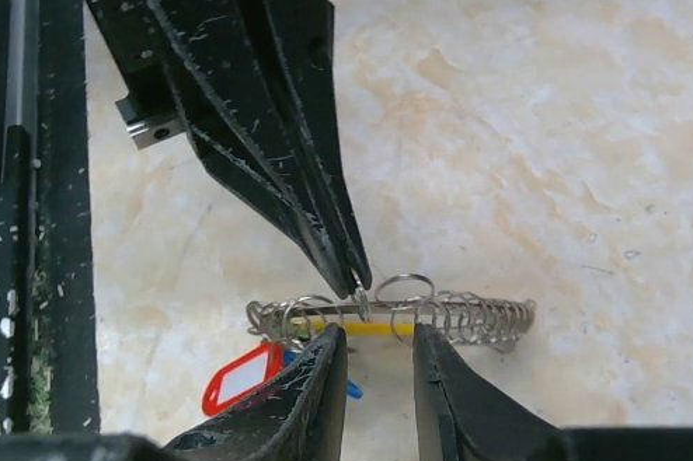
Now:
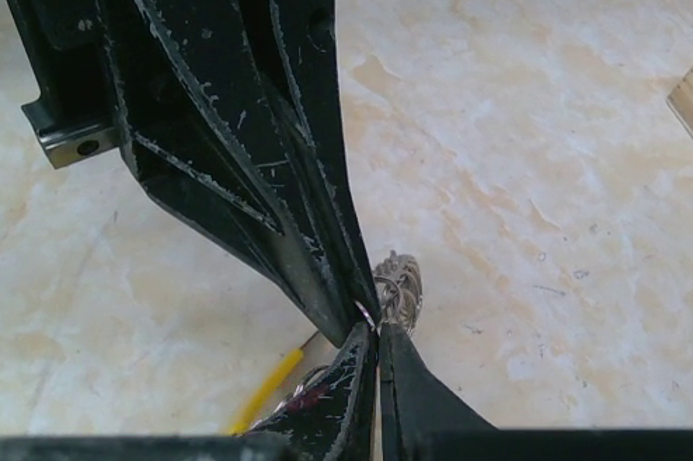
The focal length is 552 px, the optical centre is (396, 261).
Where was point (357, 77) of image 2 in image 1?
[419, 71]
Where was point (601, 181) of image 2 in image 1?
[661, 160]
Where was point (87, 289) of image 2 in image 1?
[188, 270]
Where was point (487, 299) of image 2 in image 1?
[534, 278]
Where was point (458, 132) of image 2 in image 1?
[515, 118]
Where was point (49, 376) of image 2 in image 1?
[160, 340]
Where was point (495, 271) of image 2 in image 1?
[544, 251]
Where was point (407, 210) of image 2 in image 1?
[461, 196]
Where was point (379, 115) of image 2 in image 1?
[439, 107]
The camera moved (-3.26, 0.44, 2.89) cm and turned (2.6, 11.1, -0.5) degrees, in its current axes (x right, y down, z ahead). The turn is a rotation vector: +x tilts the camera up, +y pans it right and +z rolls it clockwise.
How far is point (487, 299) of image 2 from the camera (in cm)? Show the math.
In image 1: (534, 278)
Lens distortion: small
With the camera's turn undone = (534, 278) rotated by (-2.6, -11.1, 0.5) degrees = (424, 303)
Disparity in x = 424 - 487 = -63 px
Pixels from centre = 424 - 396 = 28 px
Depth = (focal length * move right - pixels from centre * move ahead) / disparity = (552 * (-3.26) - 28 * 2.89) / (-63) = (-1799.52 - 80.92) / (-63) = -1880.44 / (-63) = 29.8 cm
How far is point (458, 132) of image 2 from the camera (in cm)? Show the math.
In image 1: (515, 118)
Lens distortion: small
With the camera's turn undone = (515, 118) rotated by (-2.6, -11.1, 0.5) degrees = (407, 148)
Disparity in x = 407 - 458 = -51 px
Pixels from centre = 407 - 396 = 11 px
Depth = (focal length * move right - pixels from centre * move ahead) / disparity = (552 * (-3.26) - 11 * 2.89) / (-51) = (-1799.52 - 31.79) / (-51) = -1831.31 / (-51) = 35.9 cm
